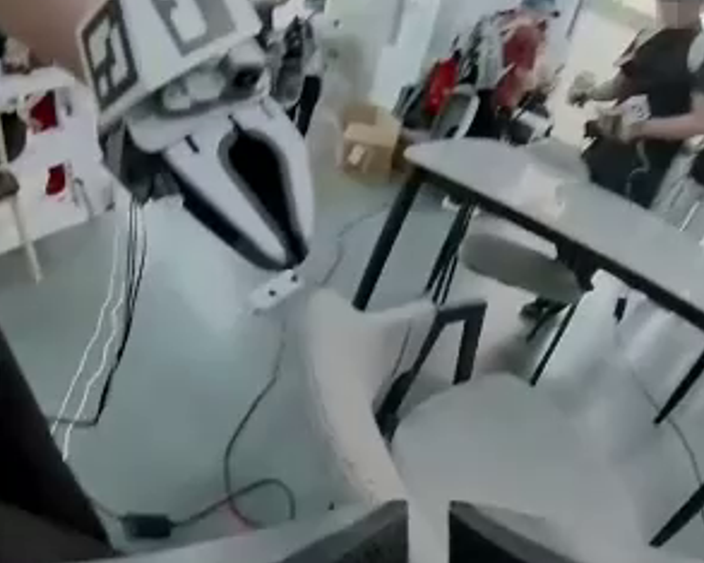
is pixel (654, 467) more distant from the lens than pixel (599, 22)
=> no
Now find how far pixel (248, 102) is from pixel (599, 22).
=> 4.18 metres
Pick the farther one: pixel (522, 39) or pixel (212, 70).
=> pixel (522, 39)
Roughly how far is pixel (212, 70) from pixel (522, 39) in the actual scene?
=> 2.53 metres
What's farther from the viewpoint: pixel (575, 114) or pixel (248, 102)?
=> pixel (575, 114)
I need to know: is pixel (553, 39) over 1.4 metres from the camera?
=> yes
Estimate the true distance between pixel (575, 114) and pixel (654, 467).
=> 3.46 metres
